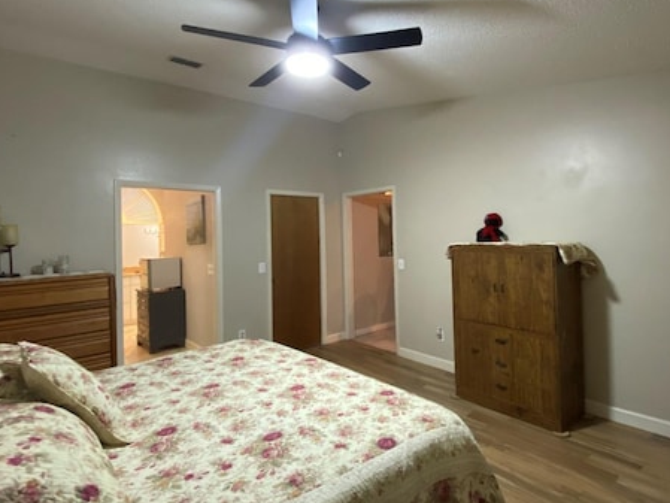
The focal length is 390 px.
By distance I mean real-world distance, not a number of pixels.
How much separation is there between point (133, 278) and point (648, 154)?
6.84 meters

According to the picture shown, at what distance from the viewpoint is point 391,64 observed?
3.15 metres

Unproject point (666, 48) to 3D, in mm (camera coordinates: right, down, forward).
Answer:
(2119, -1295, 2240)

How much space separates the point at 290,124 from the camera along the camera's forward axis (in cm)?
479

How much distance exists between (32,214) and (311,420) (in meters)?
3.09

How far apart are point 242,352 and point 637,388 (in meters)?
2.89

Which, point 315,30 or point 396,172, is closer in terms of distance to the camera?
point 315,30

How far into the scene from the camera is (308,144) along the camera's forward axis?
4.95 m

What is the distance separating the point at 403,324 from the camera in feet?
15.0

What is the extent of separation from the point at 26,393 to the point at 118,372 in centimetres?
78

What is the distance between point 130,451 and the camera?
149 cm

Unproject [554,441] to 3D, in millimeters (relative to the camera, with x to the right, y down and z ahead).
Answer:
(1557, 1324, 2704)

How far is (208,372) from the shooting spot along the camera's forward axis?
2.24 m

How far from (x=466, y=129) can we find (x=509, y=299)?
1774 mm

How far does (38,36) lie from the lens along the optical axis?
9.79 ft

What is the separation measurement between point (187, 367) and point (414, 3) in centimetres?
248

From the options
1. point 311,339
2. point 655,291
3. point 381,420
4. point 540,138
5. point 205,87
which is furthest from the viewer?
point 311,339

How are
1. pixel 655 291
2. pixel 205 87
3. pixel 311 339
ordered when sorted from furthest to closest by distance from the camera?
pixel 311 339 > pixel 205 87 > pixel 655 291

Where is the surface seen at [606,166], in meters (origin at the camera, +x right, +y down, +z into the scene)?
(2.14, -0.67, 2.85)

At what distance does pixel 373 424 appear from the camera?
1.55 meters

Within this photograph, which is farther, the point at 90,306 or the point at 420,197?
the point at 420,197

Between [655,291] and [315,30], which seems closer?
[315,30]

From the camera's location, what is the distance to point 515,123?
3.36 meters
